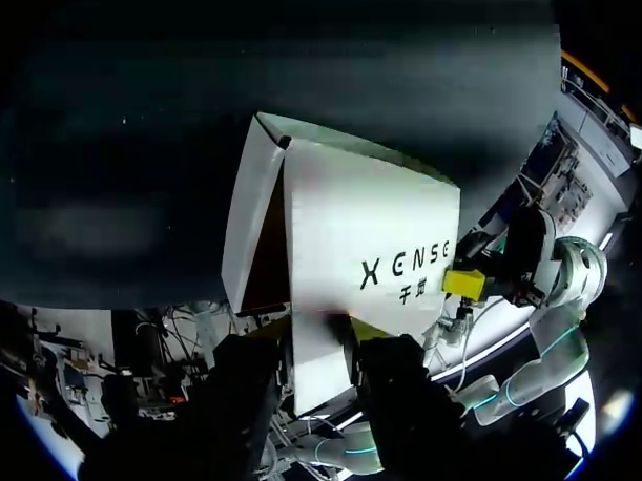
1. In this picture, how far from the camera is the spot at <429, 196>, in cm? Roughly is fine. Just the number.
15
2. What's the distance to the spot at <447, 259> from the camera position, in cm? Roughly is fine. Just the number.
19
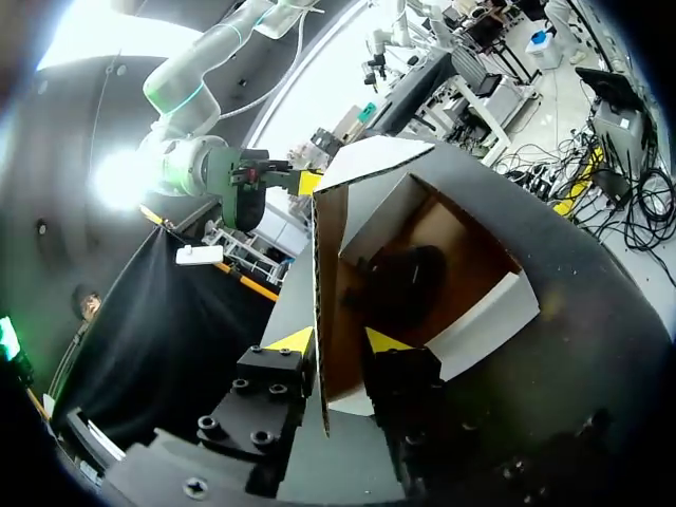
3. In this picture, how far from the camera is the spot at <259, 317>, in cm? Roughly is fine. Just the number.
110
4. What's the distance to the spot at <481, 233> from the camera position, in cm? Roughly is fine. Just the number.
14
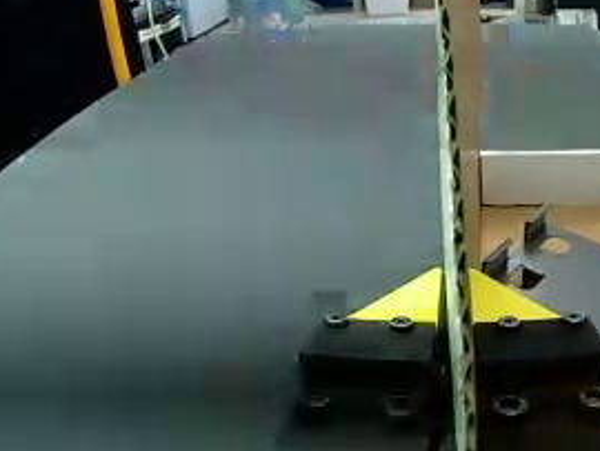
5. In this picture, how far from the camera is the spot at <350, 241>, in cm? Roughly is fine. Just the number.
29
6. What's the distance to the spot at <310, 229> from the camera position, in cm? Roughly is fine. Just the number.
31
